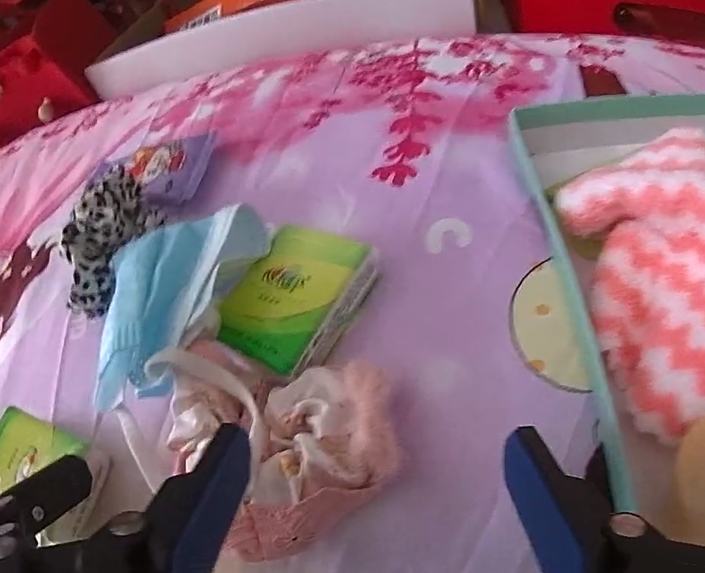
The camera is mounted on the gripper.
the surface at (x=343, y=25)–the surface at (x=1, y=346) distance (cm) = 35.7
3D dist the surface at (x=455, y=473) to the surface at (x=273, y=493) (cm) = 6.1
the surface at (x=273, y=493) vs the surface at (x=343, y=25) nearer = surface at (x=273, y=493)
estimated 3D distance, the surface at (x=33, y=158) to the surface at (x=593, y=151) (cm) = 49.5
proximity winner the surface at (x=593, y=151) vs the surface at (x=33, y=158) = surface at (x=593, y=151)
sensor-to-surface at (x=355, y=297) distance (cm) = 18.9
